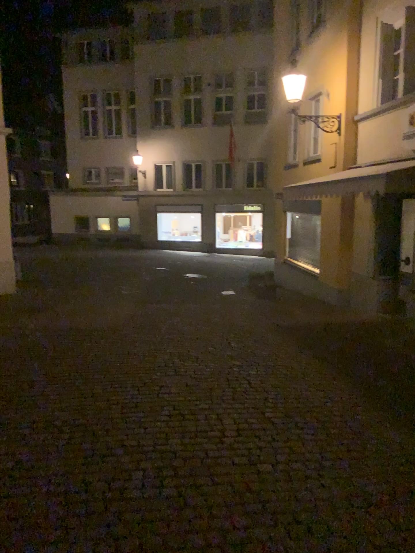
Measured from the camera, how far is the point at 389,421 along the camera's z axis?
3793 millimetres

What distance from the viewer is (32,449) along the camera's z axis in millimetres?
3090

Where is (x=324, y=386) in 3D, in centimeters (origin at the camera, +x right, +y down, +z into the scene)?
(117, 116, 458)

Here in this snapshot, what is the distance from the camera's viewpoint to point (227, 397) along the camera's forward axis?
418 cm

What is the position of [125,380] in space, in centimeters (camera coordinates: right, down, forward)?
(-80, 108, 453)

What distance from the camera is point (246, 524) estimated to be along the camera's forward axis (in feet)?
7.78

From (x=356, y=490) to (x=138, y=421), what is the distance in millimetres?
1667

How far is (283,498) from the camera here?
2609mm

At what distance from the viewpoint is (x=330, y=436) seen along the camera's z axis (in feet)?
11.3

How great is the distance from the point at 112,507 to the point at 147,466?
45 cm

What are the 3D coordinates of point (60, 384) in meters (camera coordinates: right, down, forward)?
(-1.39, 1.09, 4.37)

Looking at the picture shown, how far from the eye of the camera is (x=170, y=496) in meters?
2.58

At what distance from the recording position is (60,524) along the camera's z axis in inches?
91.9

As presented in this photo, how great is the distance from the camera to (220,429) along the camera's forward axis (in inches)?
137
